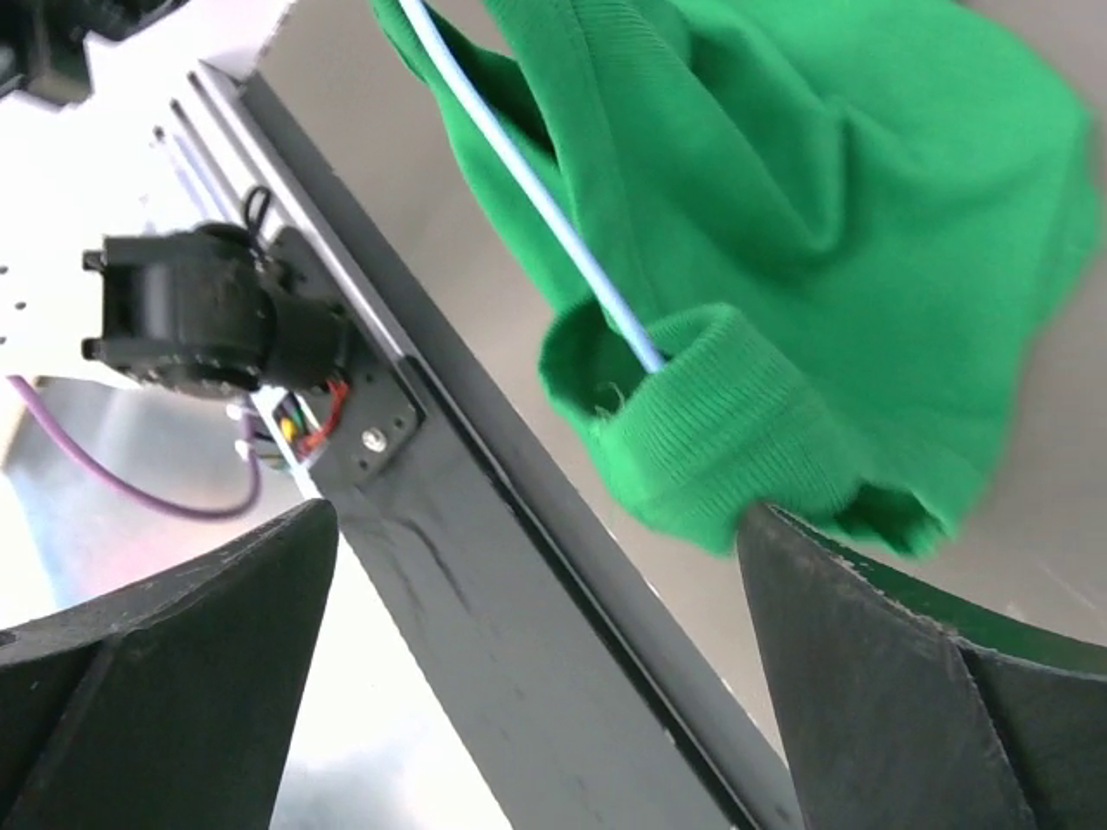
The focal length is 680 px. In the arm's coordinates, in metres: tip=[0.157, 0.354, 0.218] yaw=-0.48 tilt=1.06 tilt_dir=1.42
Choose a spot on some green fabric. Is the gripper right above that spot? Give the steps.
Green fabric: at (836, 197)
Going straight down, the gripper lands at: (753, 502)
Offset right in the image ≈ 0.047 m
Offset up in the image ≈ 0.128 m
Image right, in the arm's axes = (cos(yaw), sin(yaw)) = (cos(-0.48), sin(-0.48)) = (0.887, -0.462)
Image up, in the arm's axes = (-sin(yaw), cos(yaw)) = (0.462, 0.887)
Move = offset right × image right + offset up × image up = 0.047 × (0.887, -0.462) + 0.128 × (0.462, 0.887) = (0.101, 0.092) m
Target = tip + move = (0.157, 0.354) + (0.101, 0.092) = (0.258, 0.446) m
Length of the move = √(0.101² + 0.092²) = 0.137 m
Lined up (within 0.02 m)? 0.137 ≥ 0.02, so no
